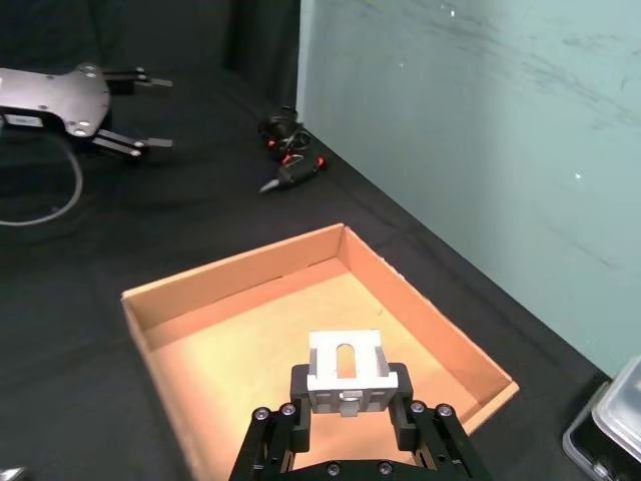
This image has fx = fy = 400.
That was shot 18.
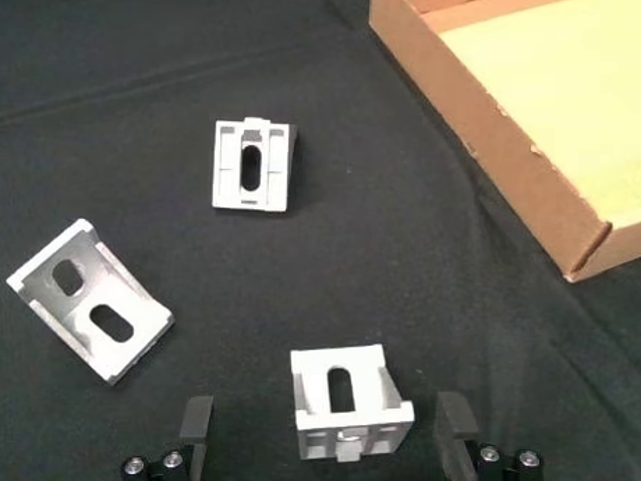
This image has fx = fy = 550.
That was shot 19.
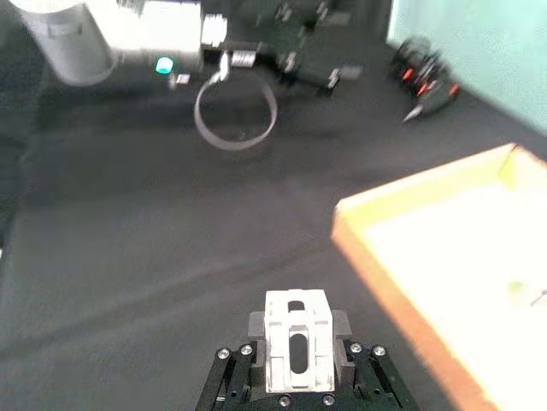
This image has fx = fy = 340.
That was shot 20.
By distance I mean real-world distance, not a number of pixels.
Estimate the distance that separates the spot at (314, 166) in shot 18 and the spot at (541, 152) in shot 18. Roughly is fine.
about 0.37 m
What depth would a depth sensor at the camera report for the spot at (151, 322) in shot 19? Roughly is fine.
about 0.22 m
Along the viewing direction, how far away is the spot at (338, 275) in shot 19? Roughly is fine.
about 0.24 m
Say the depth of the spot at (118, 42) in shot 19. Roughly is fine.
about 0.32 m
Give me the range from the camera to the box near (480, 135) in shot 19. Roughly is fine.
about 0.27 m
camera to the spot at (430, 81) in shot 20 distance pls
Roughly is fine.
about 0.45 m
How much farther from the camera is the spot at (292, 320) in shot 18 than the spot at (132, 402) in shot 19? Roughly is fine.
0.13 m
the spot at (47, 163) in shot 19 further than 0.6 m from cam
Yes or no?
no
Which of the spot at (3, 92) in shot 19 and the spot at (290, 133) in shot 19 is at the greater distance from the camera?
the spot at (3, 92) in shot 19
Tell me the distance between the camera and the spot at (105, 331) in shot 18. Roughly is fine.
about 0.29 m
